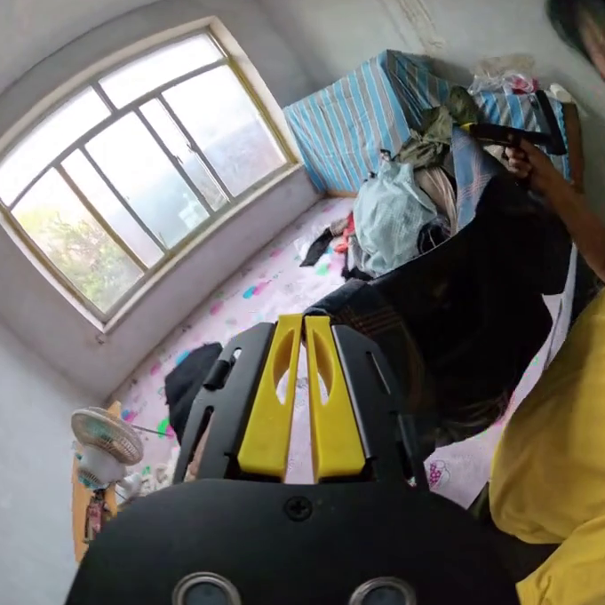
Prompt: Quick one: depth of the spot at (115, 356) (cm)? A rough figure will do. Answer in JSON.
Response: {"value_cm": 177}

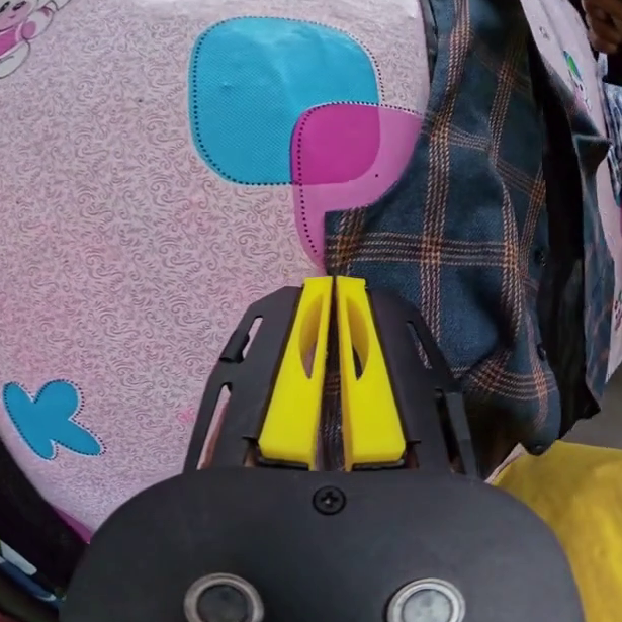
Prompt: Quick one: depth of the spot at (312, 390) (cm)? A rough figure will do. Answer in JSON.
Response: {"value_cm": 8}

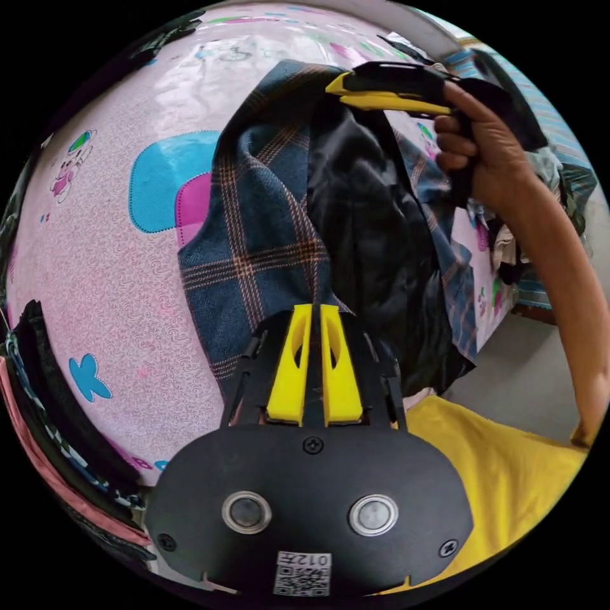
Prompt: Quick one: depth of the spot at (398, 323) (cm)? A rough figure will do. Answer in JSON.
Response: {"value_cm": 21}

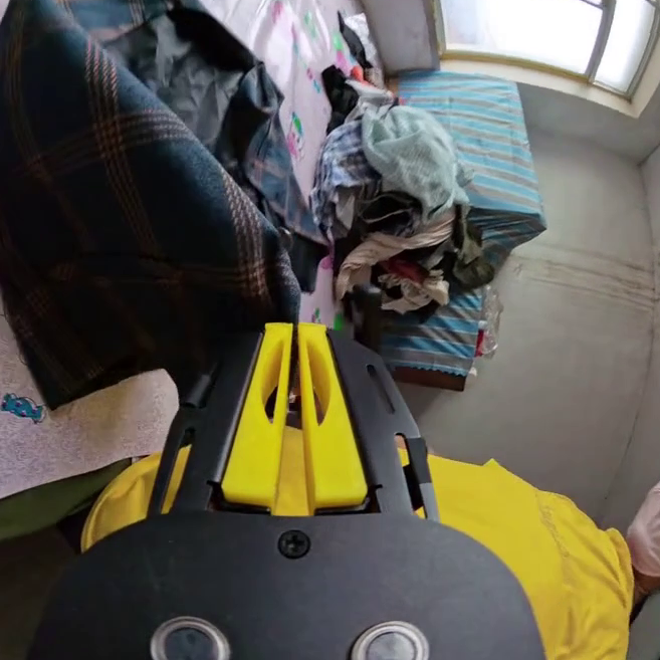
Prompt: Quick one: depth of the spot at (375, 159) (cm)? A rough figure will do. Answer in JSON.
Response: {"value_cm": 73}

